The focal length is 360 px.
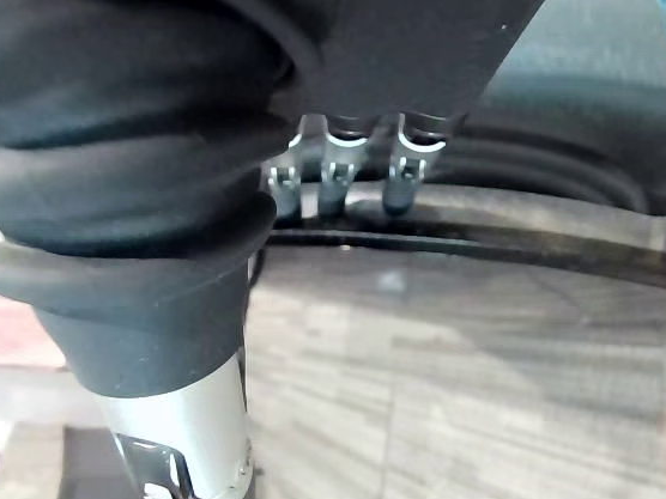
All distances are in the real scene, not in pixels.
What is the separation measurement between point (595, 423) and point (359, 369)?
0.352 feet

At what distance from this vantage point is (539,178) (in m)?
0.140

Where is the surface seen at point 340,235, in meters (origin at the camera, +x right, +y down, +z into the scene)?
(0.004, -0.008, 0.209)

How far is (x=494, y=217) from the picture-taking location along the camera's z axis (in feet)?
0.473

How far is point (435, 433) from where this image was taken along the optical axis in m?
0.129

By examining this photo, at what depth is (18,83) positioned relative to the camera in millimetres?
32

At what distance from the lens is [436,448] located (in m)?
0.147

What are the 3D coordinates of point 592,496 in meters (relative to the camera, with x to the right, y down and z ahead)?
(0.116, 0.110, 0.155)

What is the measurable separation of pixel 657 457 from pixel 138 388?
0.652 feet

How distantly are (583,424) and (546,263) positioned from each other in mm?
56

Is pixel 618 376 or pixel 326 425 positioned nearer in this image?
pixel 618 376

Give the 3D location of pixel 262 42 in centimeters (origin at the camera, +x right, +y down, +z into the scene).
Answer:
(-0.8, -2.3, 4.1)

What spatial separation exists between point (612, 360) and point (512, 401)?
0.037 meters

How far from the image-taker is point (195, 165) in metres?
0.041

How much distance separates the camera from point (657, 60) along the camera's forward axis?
0.501 ft

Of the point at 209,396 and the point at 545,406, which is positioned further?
the point at 545,406

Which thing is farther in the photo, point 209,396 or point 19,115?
point 209,396

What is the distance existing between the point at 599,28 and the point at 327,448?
22.8 cm

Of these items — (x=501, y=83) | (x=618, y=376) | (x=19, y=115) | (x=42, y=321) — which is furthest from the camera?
(x=501, y=83)

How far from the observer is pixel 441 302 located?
0.143 metres

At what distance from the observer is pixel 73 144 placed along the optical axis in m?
0.038

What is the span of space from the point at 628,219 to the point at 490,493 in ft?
0.440

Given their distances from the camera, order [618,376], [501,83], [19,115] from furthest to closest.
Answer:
[501,83]
[618,376]
[19,115]
